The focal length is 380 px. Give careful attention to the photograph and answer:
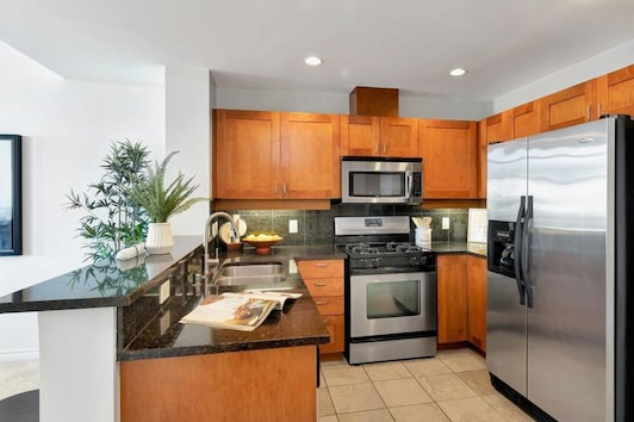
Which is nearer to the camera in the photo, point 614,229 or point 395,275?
point 614,229

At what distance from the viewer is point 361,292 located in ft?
10.5

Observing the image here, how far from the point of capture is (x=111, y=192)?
331 centimetres

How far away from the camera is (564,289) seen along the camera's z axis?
1994 millimetres

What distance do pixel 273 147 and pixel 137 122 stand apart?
1.27m

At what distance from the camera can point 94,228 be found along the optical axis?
3.26 m

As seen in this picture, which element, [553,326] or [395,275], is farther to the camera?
[395,275]

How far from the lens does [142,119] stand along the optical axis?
140 inches

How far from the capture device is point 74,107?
11.3ft

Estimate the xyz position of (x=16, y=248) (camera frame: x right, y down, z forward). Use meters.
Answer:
(-2.53, 0.32, 3.33)

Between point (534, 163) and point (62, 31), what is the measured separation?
3029mm

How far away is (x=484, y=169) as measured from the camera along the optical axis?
3633 mm

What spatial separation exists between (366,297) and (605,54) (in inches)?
101

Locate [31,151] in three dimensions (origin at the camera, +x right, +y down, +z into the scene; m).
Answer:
(-2.43, -0.50, 3.38)

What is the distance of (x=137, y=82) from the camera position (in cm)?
346

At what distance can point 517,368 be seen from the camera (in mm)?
2377

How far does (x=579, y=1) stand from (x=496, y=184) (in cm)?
112

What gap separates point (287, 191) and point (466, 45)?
5.99 ft

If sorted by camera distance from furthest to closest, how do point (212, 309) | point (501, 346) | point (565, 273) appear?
point (501, 346)
point (565, 273)
point (212, 309)

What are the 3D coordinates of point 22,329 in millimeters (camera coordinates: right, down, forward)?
(-2547, 1029, 3402)

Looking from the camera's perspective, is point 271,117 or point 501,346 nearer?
point 501,346

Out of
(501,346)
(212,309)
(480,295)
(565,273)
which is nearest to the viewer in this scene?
(212,309)

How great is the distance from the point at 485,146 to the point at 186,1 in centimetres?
283
